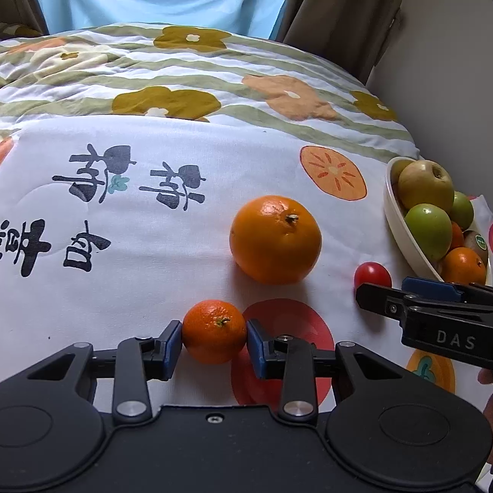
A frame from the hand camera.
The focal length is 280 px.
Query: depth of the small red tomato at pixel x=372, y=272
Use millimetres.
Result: ~193 mm
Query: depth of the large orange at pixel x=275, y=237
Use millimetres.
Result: ~163 mm
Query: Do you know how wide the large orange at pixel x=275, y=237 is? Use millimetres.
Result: ~60 mm
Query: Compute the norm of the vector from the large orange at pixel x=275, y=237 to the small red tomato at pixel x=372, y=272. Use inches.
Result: ~3.7 in
